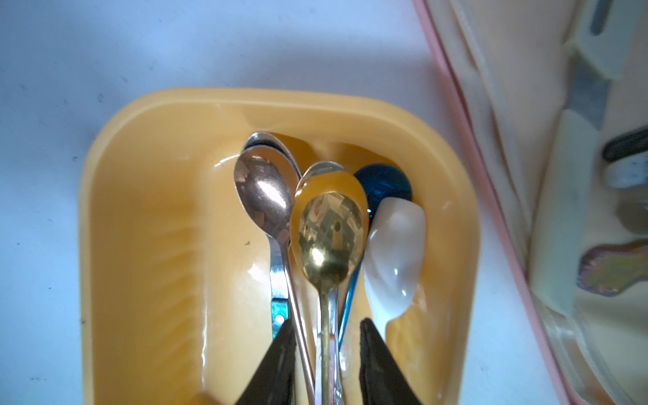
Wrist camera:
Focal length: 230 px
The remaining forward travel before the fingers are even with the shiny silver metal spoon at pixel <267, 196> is 0.041 metres.
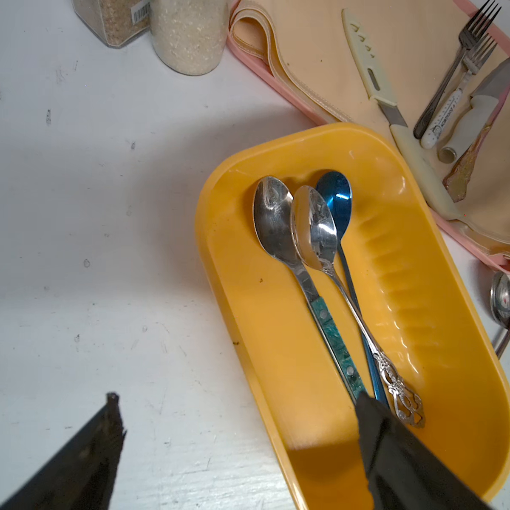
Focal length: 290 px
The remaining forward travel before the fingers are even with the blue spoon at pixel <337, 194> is 0.155 metres.
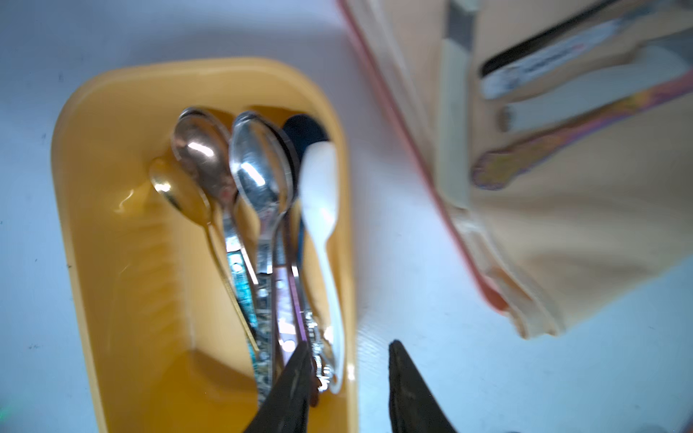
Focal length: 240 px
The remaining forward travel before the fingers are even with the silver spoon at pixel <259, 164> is 0.079 metres.
